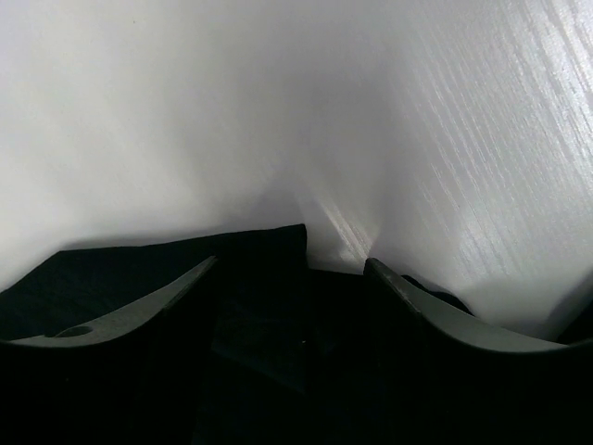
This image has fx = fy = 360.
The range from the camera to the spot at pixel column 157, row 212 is 17.0 cm.
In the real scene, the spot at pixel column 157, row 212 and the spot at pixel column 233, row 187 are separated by 4.5 cm, point to point.
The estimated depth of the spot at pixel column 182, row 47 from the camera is 13.2 cm.
